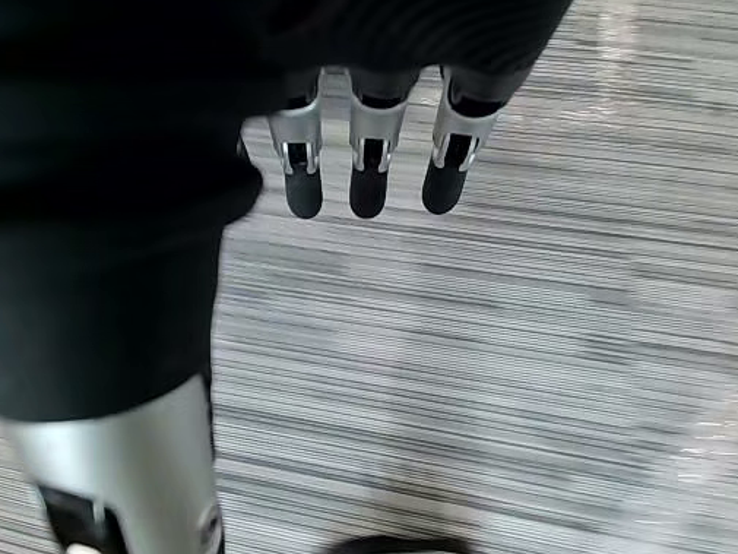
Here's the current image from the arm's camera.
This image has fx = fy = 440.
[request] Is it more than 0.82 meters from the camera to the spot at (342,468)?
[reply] No.
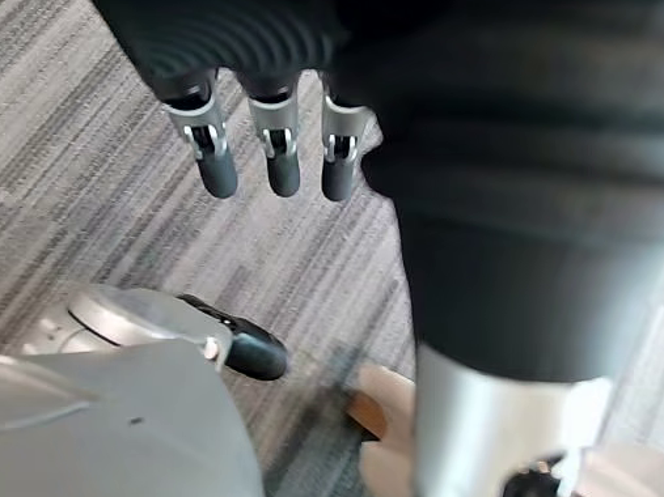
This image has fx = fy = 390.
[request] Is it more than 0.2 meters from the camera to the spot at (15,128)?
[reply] Yes.
